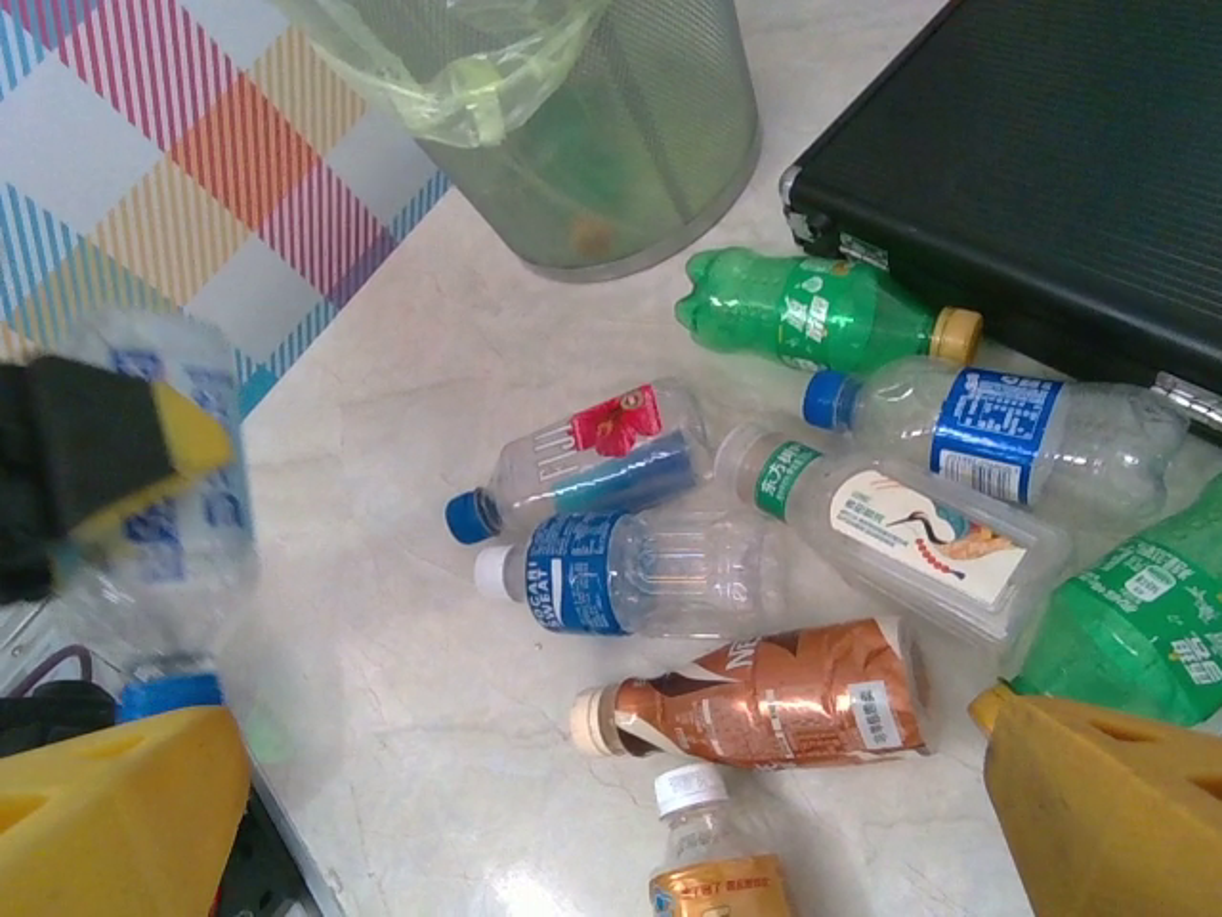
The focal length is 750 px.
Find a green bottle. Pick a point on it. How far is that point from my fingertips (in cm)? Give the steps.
Where the fingertips would meet: pixel (614, 744), depth ≈ 9.3 cm
Green bottle: pixel (808, 314), depth ≈ 38.5 cm
Forward = object depth - fingertip depth = 38.5 - 9.3 = 29.2 cm
Right of the fingertips ≈ 10.5 cm
Down from the fingertips ≈ -11.0 cm
Total distance = √(forward² + right² + down²) = √(29.2² + 10.5² + (-11.0)²) = 32.9 cm
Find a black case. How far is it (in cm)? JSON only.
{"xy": [1028, 167], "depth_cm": 36.2}
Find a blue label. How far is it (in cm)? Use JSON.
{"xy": [995, 415], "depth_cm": 32.0}
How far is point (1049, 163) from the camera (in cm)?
35.8
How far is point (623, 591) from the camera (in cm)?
35.8
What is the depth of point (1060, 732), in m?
0.08
